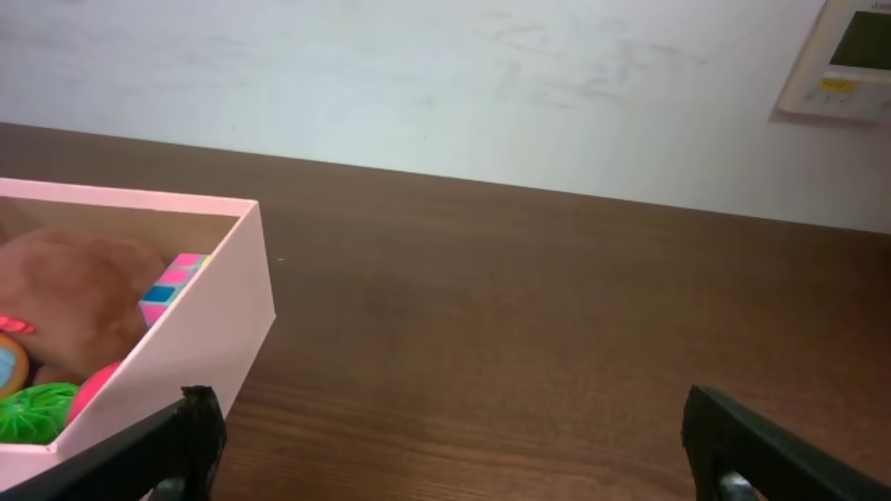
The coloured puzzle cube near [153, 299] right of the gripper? no
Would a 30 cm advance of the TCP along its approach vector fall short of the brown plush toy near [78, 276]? no
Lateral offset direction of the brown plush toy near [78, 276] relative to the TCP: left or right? left
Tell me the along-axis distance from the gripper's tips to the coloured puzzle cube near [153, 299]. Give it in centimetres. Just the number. 17.1
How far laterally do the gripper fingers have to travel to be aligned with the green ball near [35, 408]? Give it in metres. left 0.216
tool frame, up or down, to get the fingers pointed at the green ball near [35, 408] down
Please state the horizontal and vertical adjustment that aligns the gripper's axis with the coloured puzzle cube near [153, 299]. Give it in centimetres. left 18.3 / down 7.6
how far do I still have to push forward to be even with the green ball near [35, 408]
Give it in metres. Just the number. 0.108
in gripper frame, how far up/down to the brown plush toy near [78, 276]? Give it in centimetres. down 5.8
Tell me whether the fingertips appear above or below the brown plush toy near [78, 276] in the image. below
